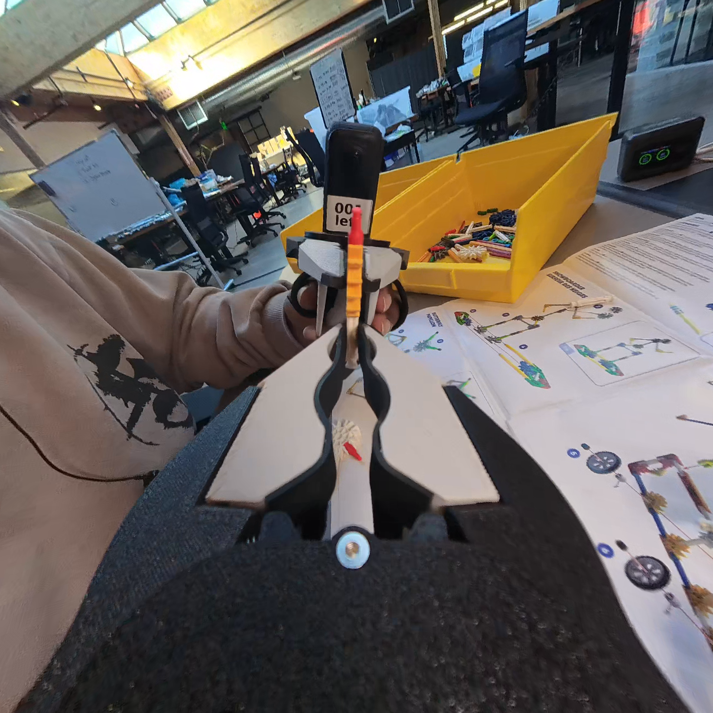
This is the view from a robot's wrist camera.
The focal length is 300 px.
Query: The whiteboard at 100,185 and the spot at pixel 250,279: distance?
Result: 1.4 m
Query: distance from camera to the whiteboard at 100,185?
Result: 2.5 m
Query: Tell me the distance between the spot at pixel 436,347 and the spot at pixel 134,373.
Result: 0.3 m
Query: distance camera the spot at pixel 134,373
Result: 0.3 m
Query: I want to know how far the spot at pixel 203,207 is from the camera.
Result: 3.3 m
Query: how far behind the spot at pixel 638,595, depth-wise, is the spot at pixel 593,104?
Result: 3.3 m
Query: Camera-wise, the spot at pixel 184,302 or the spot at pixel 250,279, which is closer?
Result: the spot at pixel 184,302
